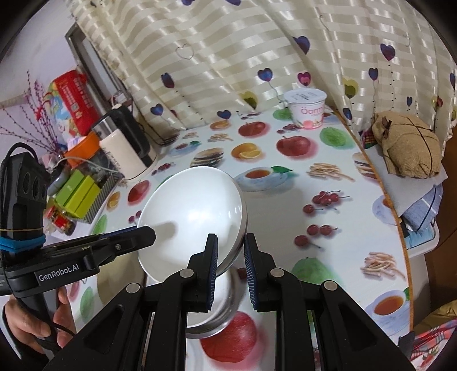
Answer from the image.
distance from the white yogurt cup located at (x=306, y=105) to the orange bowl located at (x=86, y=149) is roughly 75.0 centimetres
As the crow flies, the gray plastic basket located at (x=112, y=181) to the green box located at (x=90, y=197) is 11.2 centimetres.
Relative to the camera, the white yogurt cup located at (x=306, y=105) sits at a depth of 35.2 centimetres.
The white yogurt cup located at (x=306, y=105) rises 8.2 centimetres from the table.
